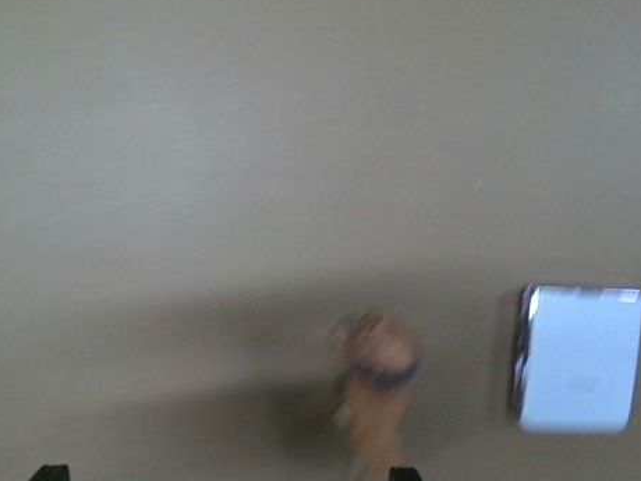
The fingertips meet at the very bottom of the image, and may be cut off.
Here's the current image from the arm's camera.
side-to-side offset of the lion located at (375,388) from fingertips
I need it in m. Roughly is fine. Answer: Approximately 0.07 m right.
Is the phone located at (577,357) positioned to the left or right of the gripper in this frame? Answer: Right, as far as I can tell.
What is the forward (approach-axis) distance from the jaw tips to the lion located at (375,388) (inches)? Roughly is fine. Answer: Around 4 in forward.
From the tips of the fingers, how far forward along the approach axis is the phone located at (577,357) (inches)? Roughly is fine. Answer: 6 in ahead.
